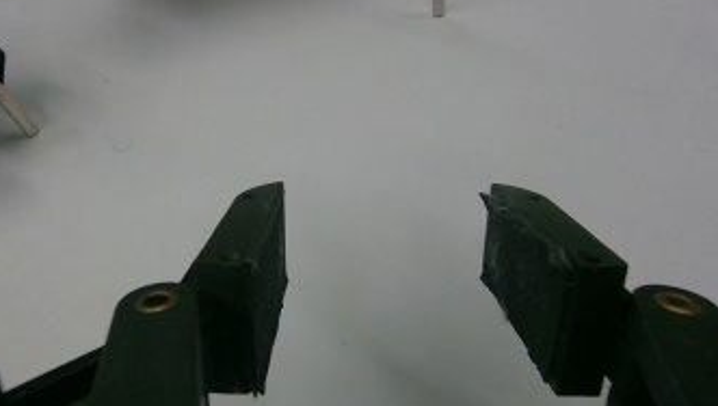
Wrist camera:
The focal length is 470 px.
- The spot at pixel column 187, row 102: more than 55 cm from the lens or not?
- No
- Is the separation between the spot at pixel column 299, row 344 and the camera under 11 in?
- Yes
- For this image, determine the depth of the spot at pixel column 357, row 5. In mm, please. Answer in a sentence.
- Relative to the camera, the spot at pixel column 357, row 5 sits at a depth of 255 mm.
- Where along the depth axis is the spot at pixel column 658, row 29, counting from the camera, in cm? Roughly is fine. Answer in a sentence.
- In this image, the depth of the spot at pixel column 658, row 29 is roughly 22 cm.
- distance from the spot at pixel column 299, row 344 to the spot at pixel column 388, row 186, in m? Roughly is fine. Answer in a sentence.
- A string stretched from the spot at pixel column 299, row 344 to the spot at pixel column 388, row 186 would measure 0.07 m.
